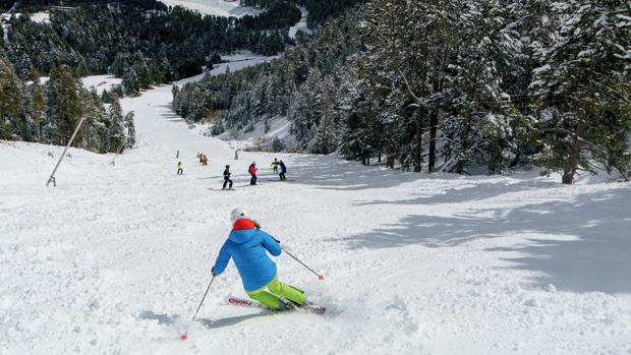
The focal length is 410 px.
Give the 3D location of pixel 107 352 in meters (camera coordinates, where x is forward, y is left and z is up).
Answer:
(5.57, 2.80, -2.35)

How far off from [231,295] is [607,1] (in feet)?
58.4

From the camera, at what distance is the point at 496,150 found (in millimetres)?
24422

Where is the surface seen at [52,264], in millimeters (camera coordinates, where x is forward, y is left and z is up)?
(9281, 5884, -1958)

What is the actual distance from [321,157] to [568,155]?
2974cm

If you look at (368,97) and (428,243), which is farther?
(368,97)

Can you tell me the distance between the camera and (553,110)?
18.8 metres

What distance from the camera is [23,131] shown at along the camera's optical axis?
71.9 m

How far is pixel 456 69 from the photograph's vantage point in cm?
2484

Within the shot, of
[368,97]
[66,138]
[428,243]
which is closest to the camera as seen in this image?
[428,243]

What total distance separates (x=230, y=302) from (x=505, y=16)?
27671 mm

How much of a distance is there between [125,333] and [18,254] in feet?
19.2

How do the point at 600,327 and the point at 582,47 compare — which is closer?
the point at 600,327

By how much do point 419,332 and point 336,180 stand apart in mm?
20625

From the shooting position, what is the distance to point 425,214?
13586 millimetres

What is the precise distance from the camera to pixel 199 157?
50750 millimetres

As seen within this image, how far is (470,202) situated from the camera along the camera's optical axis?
15.1m

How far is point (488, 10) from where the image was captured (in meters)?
22.7

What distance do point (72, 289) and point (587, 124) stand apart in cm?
1882

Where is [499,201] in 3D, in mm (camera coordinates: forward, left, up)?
(14625, -6474, -861)

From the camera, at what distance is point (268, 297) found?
21.4 feet

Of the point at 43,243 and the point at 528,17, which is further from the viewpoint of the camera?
the point at 528,17

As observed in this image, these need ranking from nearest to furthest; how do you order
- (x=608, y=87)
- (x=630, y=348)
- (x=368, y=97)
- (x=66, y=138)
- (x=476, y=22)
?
(x=630, y=348)
(x=608, y=87)
(x=476, y=22)
(x=368, y=97)
(x=66, y=138)
